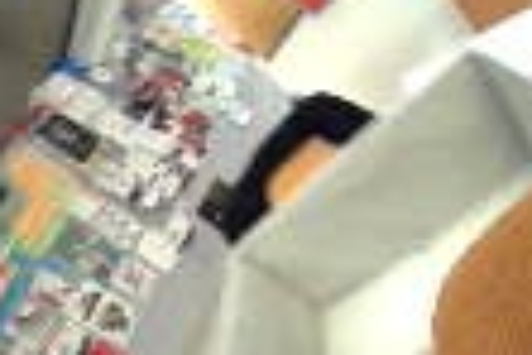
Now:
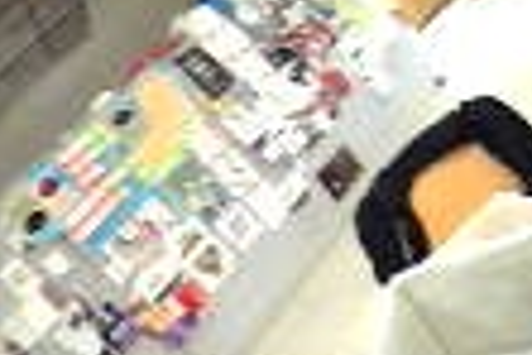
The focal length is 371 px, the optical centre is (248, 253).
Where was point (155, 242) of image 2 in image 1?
[55, 312]
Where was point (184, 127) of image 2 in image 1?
[60, 193]
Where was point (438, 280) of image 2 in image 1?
[274, 237]
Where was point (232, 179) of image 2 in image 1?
[117, 234]
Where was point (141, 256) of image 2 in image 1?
[44, 329]
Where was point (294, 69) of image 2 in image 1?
[155, 117]
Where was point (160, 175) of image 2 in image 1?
[45, 244]
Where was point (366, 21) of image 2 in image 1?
[215, 59]
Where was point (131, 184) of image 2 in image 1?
[19, 260]
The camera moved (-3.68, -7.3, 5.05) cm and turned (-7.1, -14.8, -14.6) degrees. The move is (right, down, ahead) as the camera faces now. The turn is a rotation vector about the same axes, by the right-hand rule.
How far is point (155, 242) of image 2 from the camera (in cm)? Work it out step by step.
In image 1: (55, 312)
Lens distortion: too large to triangulate
Depth ≈ 215.7 cm
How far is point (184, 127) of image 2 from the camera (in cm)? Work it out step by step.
In image 1: (60, 193)
Lens distortion: too large to triangulate
Depth ≈ 221.8 cm
